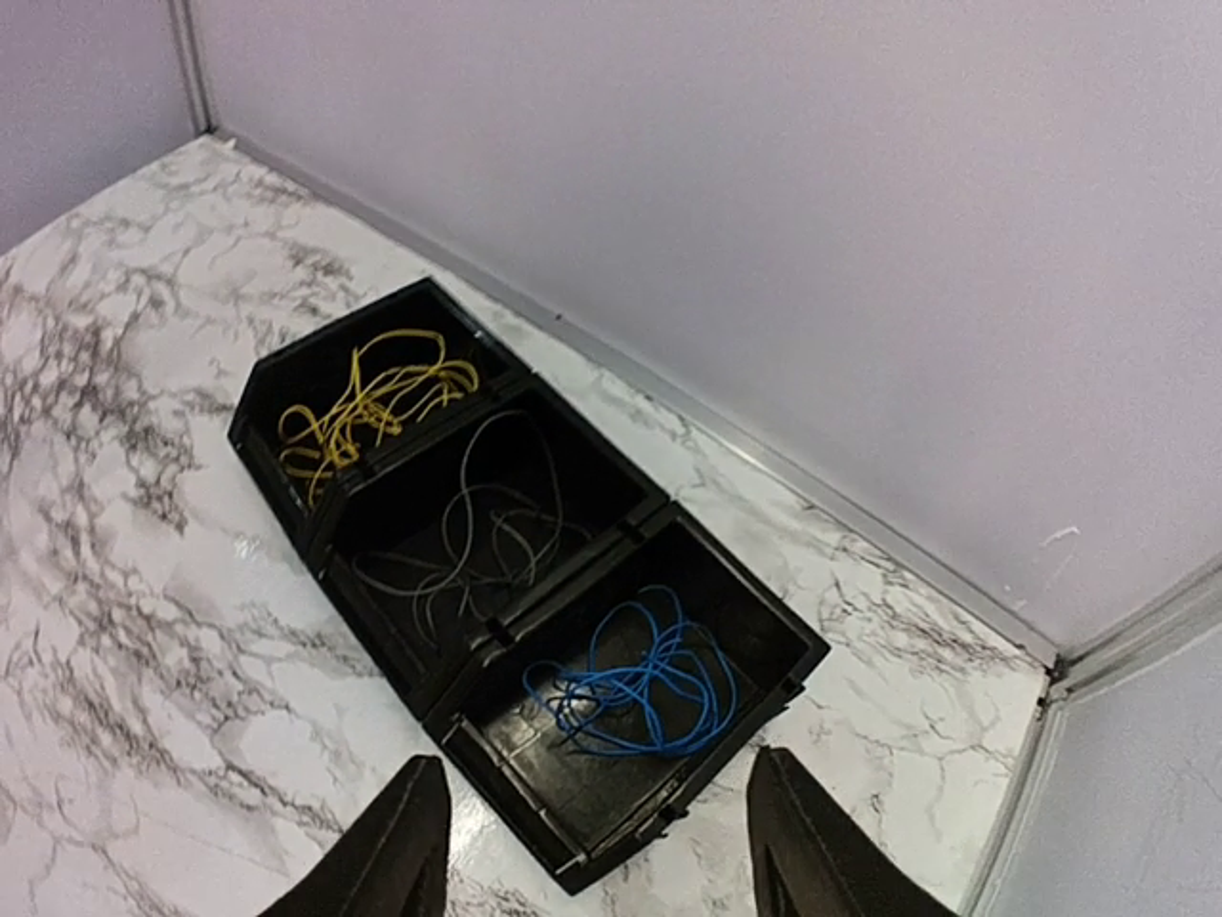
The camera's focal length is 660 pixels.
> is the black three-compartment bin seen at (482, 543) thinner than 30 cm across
Yes
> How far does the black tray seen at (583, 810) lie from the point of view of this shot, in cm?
About 32.8 cm
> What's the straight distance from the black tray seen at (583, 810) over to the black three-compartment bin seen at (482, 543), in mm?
About 178 mm
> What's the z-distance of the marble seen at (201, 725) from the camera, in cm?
About 32.2 cm
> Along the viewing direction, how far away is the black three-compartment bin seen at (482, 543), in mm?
About 416 mm
